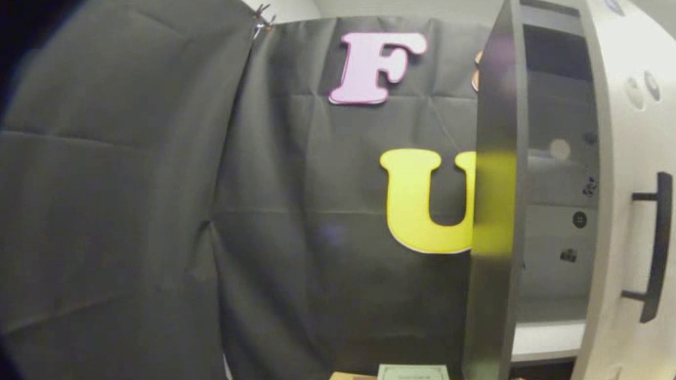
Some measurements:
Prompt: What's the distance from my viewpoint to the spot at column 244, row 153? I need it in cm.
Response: approx. 96 cm

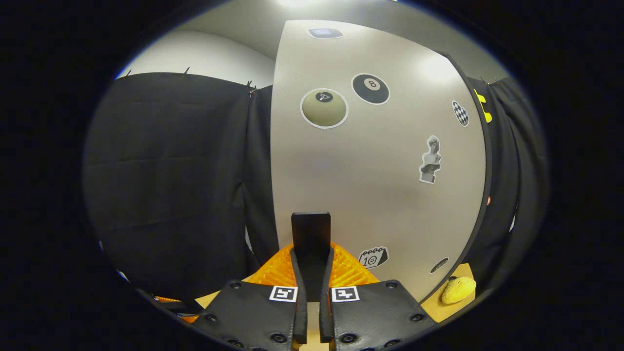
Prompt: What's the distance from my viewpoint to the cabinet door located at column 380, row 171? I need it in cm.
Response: approx. 13 cm

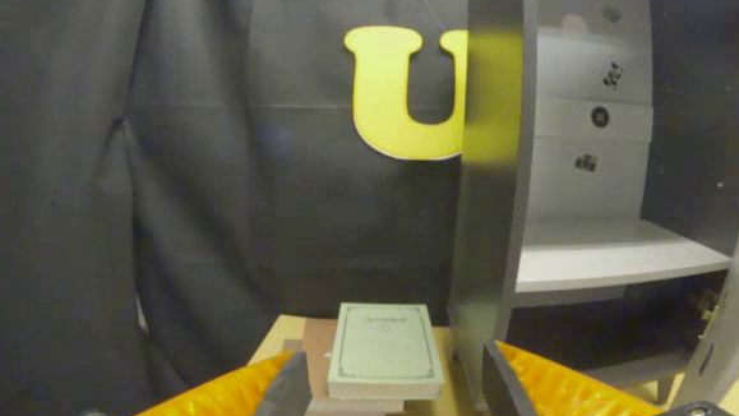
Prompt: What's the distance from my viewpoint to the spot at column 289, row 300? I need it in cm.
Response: approx. 95 cm

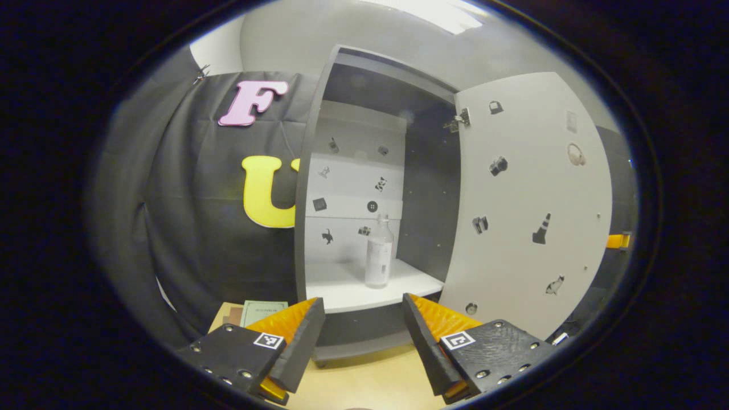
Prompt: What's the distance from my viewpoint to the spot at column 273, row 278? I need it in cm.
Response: approx. 66 cm

